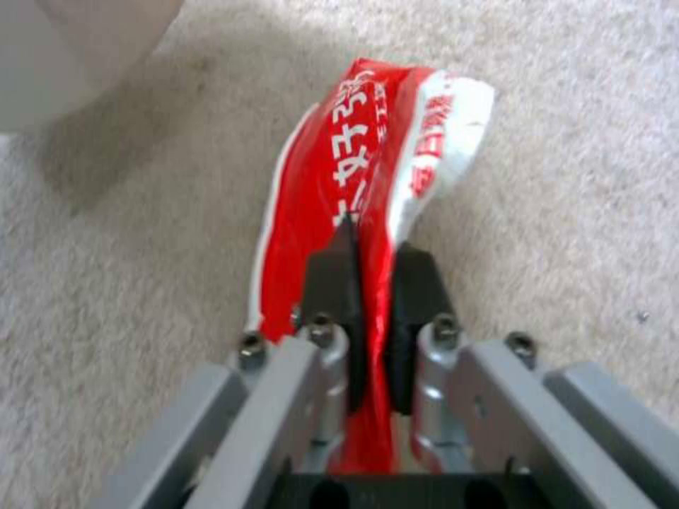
Between the spot at pixel [124, 60] and the red-and-white wrapper near [368, 177], which is at greater depth?
The spot at pixel [124, 60]
Which sits further from the lens, the spot at pixel [219, 417] or the spot at pixel [112, 350]?
The spot at pixel [112, 350]
What's the distance to the spot at pixel [404, 108] from the camera position?
118 millimetres
